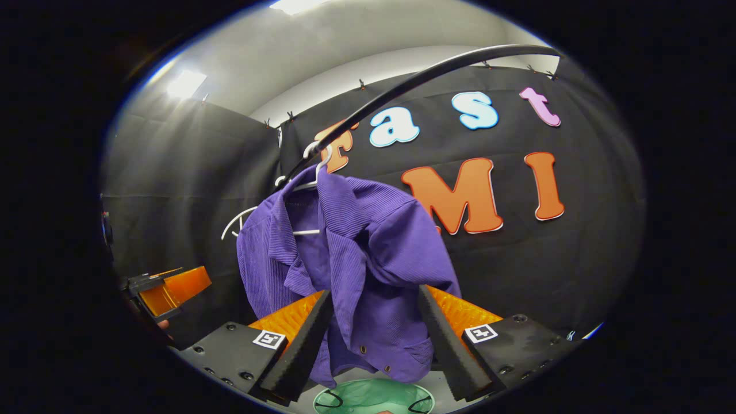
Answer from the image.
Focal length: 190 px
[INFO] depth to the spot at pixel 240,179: 894 millimetres
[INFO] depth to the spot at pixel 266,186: 1033 millimetres
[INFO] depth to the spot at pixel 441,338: 76 millimetres
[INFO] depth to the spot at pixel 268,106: 1834 millimetres
